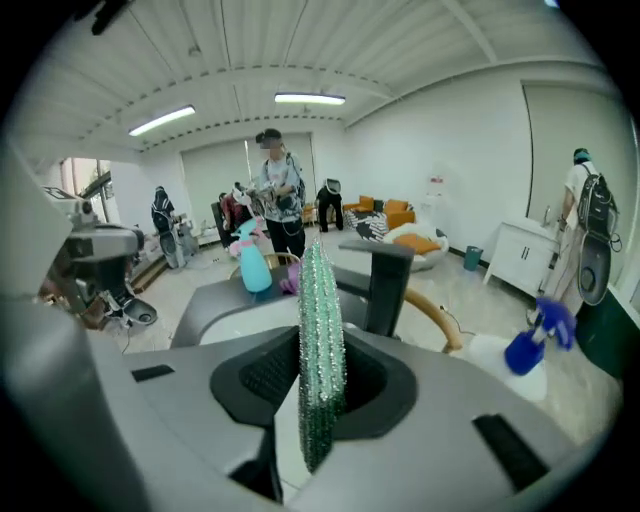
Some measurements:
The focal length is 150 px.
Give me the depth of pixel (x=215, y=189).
It's roughly 3.36 m from the lens.
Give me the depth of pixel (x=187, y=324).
It's roughly 0.32 m from the lens.
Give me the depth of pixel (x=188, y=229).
It's roughly 2.93 m from the lens.
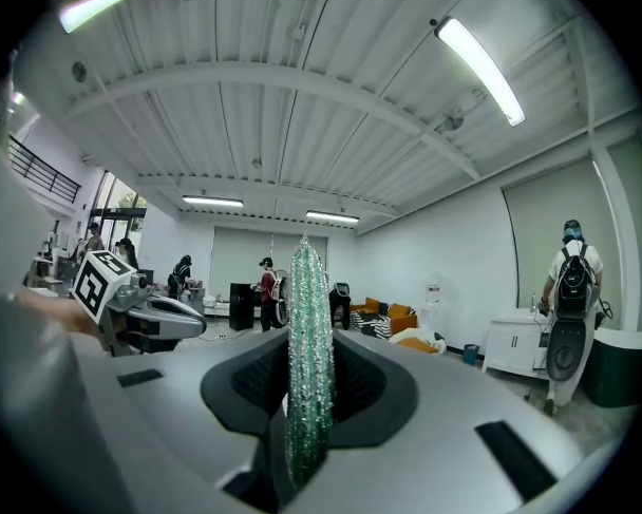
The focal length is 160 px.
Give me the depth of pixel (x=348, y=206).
It's roughly 3.12 m from the lens.
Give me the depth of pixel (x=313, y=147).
It's roughly 1.82 m from the lens.
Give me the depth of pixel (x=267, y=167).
It's roughly 2.21 m from the lens.
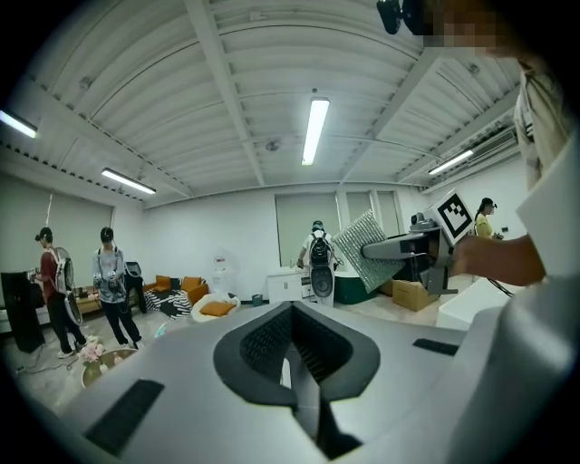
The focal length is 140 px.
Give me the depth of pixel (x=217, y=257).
It's roughly 2.74 m from the lens.
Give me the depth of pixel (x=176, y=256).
It's roughly 2.98 m from the lens.
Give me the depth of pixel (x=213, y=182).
It's roughly 2.94 m from the lens.
